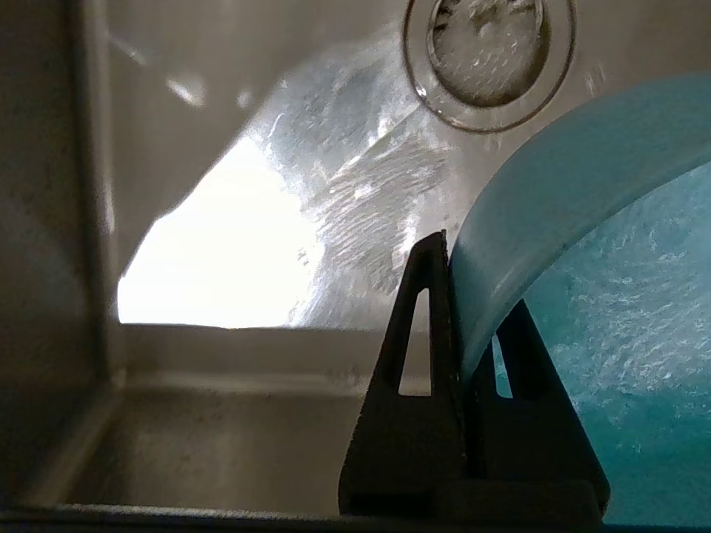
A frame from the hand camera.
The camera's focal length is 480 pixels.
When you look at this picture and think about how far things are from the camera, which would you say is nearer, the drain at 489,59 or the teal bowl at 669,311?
teal bowl
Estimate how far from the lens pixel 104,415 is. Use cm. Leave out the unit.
32.5
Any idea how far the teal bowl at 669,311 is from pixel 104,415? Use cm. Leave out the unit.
33.0
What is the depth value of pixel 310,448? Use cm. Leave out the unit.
32.2
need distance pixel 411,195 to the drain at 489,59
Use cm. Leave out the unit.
9.9
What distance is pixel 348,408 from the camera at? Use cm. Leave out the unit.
35.5
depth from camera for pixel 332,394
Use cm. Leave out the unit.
36.4
